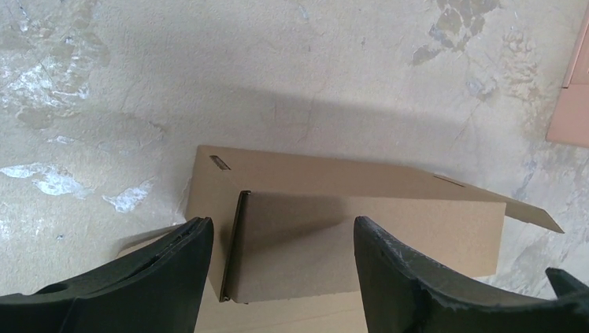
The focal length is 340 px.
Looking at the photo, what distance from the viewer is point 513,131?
0.366 m

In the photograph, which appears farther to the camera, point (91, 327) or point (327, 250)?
point (327, 250)

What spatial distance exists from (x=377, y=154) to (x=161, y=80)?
17.6 centimetres

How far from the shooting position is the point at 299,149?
24.8 centimetres

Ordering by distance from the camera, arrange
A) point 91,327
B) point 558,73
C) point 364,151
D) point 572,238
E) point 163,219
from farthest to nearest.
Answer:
point 572,238 → point 558,73 → point 364,151 → point 163,219 → point 91,327

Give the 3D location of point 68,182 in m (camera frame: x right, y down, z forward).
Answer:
(-0.123, 0.009, 0.185)

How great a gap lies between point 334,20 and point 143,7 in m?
0.122

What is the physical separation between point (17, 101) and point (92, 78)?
0.035m

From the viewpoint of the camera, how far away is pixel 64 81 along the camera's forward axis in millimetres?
173

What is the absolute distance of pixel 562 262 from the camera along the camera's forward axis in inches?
20.21

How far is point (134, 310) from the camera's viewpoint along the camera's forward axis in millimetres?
78

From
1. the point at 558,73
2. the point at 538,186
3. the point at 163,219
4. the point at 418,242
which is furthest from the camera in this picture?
the point at 538,186

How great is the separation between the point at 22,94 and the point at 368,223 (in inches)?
6.93

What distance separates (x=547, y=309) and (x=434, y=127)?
28.9cm

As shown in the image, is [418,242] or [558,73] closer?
[418,242]

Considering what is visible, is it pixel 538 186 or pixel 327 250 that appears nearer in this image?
pixel 327 250

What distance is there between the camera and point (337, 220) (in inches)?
6.01

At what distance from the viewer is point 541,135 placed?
0.393m

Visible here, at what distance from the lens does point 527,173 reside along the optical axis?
15.80 inches

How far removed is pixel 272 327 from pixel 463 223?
17.4 centimetres

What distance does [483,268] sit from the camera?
209 millimetres

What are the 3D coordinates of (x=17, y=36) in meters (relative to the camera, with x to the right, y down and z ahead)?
(-0.131, -0.061, 0.161)

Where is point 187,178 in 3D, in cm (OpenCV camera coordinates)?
(-6.7, 0.7, 21.5)
